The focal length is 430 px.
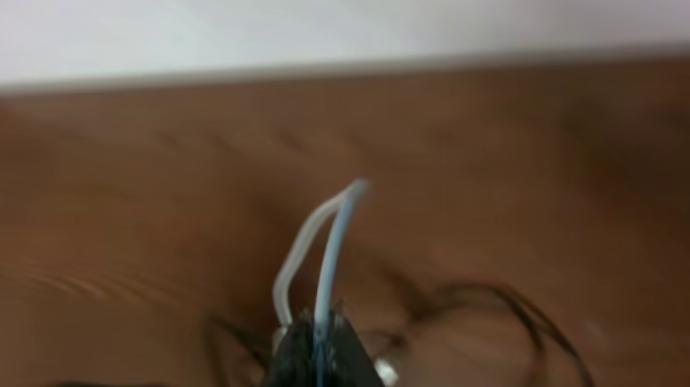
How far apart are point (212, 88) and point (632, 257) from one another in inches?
22.48

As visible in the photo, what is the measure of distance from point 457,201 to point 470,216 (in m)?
0.022

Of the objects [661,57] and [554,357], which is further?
[661,57]

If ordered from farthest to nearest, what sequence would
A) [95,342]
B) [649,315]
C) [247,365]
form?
[95,342], [247,365], [649,315]

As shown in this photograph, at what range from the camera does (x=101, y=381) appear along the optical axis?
514 millimetres

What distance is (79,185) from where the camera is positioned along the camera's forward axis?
65.2 centimetres

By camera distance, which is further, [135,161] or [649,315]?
[135,161]

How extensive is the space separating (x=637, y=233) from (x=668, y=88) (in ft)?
0.545

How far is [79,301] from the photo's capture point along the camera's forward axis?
56.9 centimetres

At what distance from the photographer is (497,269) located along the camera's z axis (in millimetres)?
453

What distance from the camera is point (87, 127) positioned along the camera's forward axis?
699 millimetres

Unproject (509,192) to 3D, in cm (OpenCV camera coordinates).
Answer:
(17.6, -0.1, 48.0)

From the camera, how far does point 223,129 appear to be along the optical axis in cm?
61.7

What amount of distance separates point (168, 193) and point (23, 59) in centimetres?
37.4

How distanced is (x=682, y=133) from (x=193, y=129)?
0.591 metres

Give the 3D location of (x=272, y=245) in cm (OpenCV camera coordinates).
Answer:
(-9.0, 6.4, 52.7)

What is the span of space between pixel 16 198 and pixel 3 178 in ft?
0.216

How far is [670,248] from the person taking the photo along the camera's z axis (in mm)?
422

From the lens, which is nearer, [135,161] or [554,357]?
[554,357]

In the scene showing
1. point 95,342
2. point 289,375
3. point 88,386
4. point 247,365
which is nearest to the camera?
point 289,375

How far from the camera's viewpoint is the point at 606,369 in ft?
1.304

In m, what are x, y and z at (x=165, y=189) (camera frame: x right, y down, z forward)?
(-0.258, -0.006, 0.604)

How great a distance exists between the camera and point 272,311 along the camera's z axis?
49.4 centimetres
